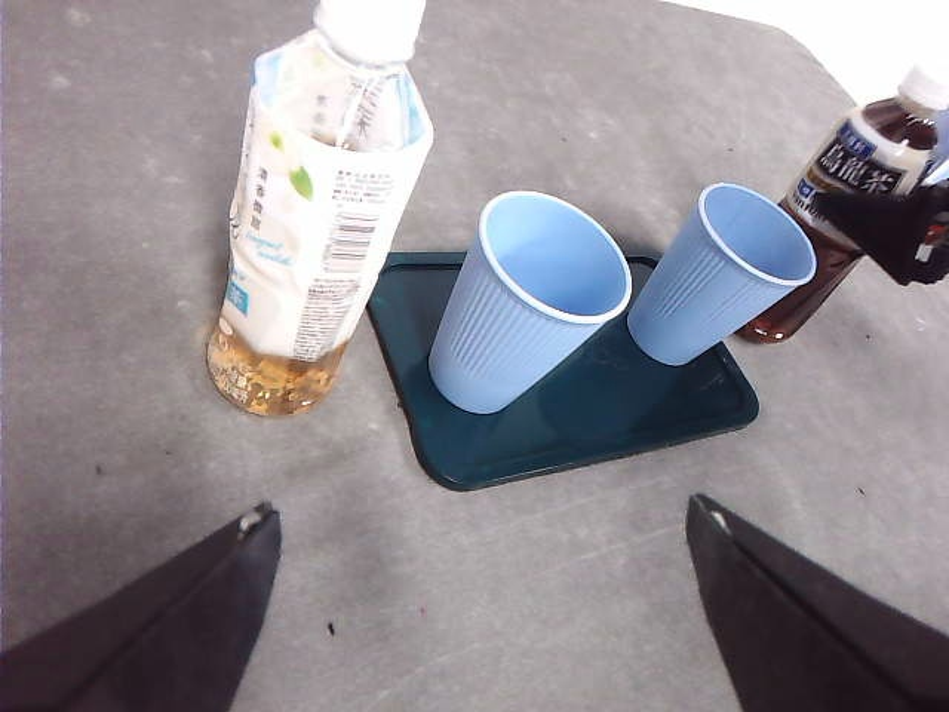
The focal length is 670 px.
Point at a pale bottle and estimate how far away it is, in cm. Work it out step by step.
Position in the image: (321, 223)
Endpoints: (234, 189), (401, 217)
Size in the image = sqrt((401 - 234)^2 + (217 - 189)^2) = 169 px
True size: about 6.3 cm
Distance = focal length * true size / size in the image = 670 * 6.3 / 169 = 25.0 cm
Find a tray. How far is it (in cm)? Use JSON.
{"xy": [593, 422], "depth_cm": 43.7}
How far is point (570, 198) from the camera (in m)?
0.574
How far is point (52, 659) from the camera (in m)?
0.075
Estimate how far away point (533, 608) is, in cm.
35.1
